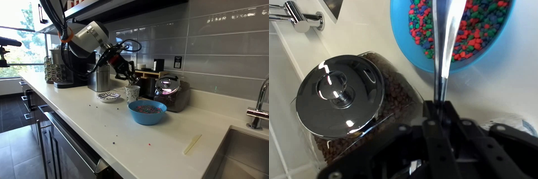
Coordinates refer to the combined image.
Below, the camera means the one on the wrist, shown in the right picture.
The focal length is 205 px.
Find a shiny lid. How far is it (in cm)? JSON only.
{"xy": [364, 86], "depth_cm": 29.0}
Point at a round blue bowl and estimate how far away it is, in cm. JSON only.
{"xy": [400, 31], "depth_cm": 31.7}
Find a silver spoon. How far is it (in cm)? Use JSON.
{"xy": [444, 47], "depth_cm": 13.5}
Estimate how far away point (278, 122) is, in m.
0.428
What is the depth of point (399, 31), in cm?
31.7
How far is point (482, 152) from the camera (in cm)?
9.3
